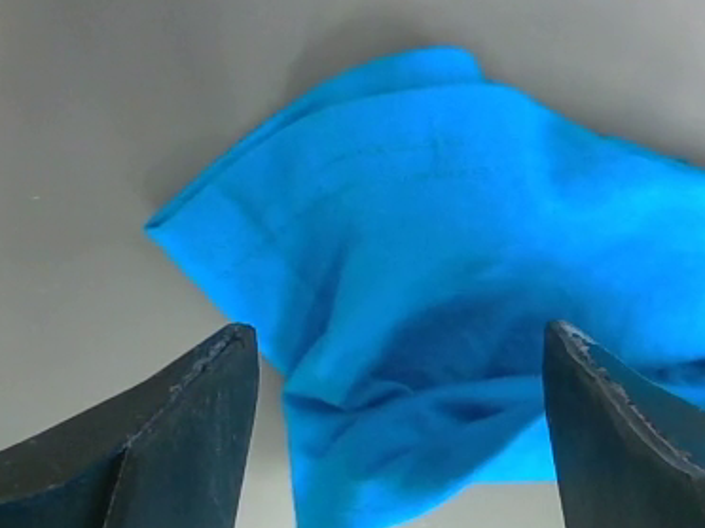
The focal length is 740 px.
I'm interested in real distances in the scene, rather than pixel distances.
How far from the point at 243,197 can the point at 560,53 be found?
0.277ft

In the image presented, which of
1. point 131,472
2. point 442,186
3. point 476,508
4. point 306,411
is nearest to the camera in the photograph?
point 131,472

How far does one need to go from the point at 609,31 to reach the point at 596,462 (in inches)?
4.58

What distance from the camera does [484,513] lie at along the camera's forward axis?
221 mm

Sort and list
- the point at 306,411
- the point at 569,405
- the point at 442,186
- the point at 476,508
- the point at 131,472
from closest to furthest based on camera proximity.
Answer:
the point at 131,472 → the point at 569,405 → the point at 442,186 → the point at 306,411 → the point at 476,508

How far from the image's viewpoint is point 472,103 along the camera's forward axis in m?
0.150

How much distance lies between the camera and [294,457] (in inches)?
6.93

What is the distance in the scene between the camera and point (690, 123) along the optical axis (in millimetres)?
192

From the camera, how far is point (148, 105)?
16.3 cm

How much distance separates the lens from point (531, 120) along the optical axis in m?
0.156

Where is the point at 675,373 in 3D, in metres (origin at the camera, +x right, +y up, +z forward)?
(0.089, -0.030, 0.200)

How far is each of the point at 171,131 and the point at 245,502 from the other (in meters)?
0.101

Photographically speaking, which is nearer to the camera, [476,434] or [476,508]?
[476,434]

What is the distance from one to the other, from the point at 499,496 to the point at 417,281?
93mm

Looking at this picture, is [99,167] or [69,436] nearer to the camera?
[69,436]

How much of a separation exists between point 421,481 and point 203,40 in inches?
4.19

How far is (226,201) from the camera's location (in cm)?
16.9

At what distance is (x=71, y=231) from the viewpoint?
0.555 ft

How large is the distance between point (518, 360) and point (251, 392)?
0.248ft

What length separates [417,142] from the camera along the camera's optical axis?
15.0cm

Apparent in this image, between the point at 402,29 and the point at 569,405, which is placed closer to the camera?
the point at 569,405

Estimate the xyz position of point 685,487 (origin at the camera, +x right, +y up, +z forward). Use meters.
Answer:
(0.033, -0.022, 0.072)

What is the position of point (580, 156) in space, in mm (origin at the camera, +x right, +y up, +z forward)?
(51, 24, 161)
